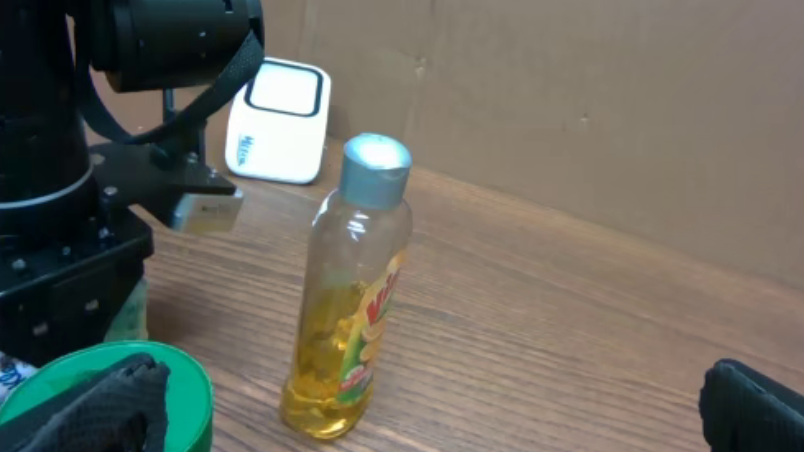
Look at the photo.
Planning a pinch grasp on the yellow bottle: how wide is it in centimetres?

Roughly 4.1 centimeters.

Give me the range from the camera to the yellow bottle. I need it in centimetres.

Roughly 24.0 centimeters.

